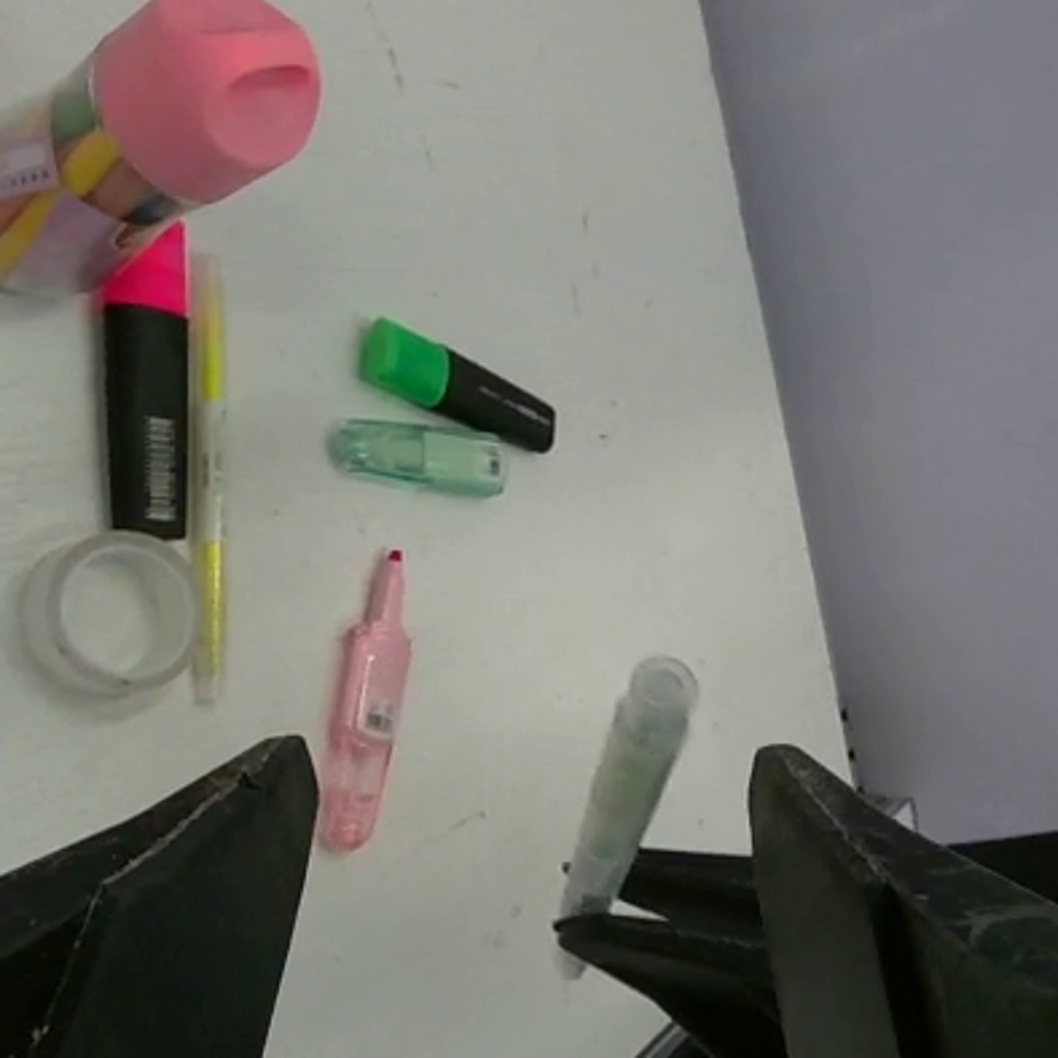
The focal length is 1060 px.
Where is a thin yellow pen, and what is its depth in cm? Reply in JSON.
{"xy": [205, 275], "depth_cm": 35.9}
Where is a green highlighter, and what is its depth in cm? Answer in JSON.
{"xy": [444, 460], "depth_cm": 43.0}
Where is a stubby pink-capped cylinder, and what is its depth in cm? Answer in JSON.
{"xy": [194, 98], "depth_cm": 22.6}
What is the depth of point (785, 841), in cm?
12.4
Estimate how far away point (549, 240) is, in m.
0.508
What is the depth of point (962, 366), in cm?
65.7
